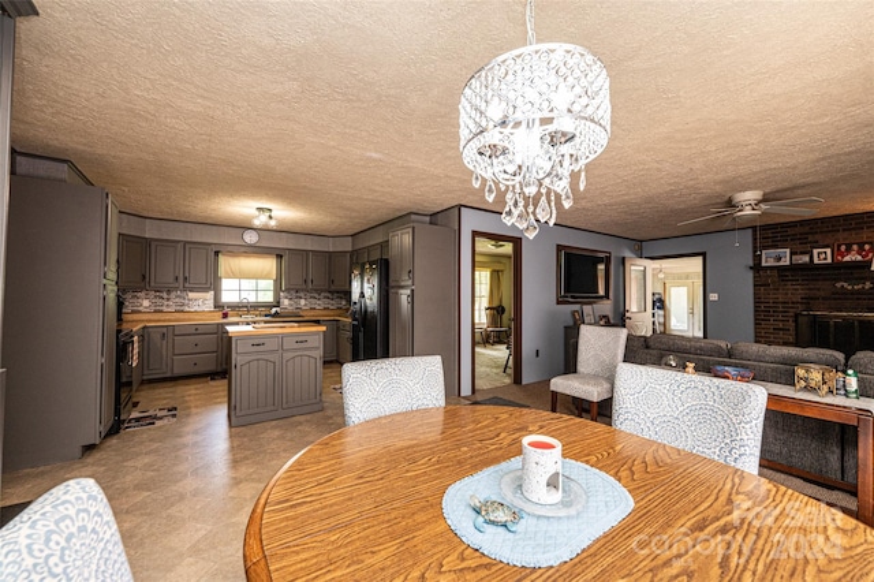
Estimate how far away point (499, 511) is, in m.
0.78
